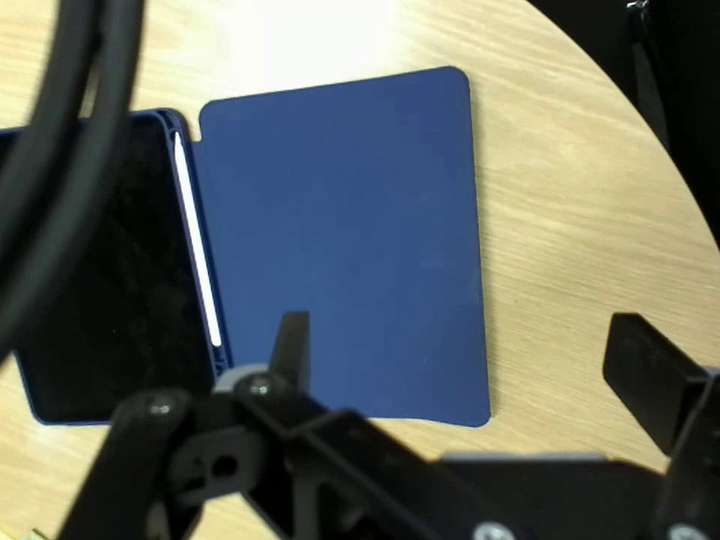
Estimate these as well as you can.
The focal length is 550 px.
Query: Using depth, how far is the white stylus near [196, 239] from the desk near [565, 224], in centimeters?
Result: That's roughly 26.3 cm.
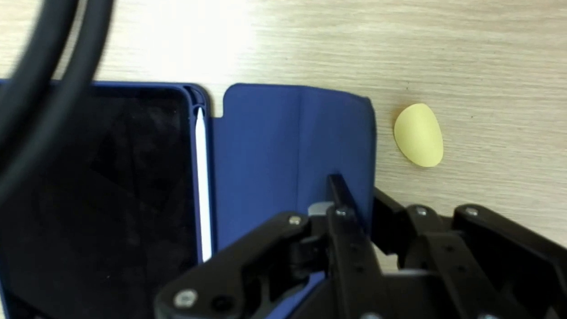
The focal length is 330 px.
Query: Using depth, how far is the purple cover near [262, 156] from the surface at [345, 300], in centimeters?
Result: That's roughly 19.8 cm.
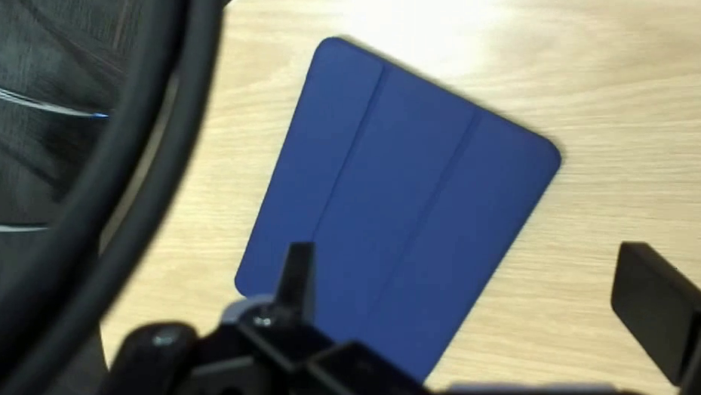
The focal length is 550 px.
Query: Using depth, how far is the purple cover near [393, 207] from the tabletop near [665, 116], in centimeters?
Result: That's roughly 20.3 cm.
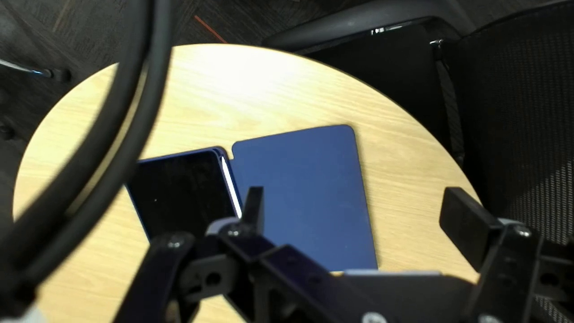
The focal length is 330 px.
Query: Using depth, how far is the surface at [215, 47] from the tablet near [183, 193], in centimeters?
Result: That's roughly 24.0 cm.
